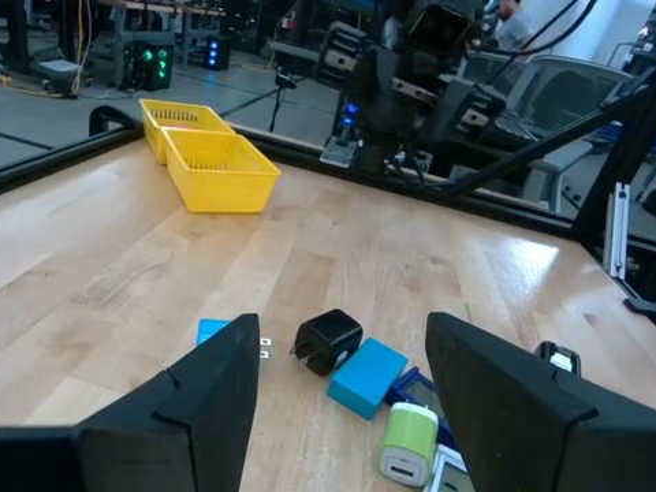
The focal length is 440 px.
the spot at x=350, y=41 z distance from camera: 0.408 m
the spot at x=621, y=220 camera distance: 0.668 m
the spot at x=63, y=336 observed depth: 0.289 m
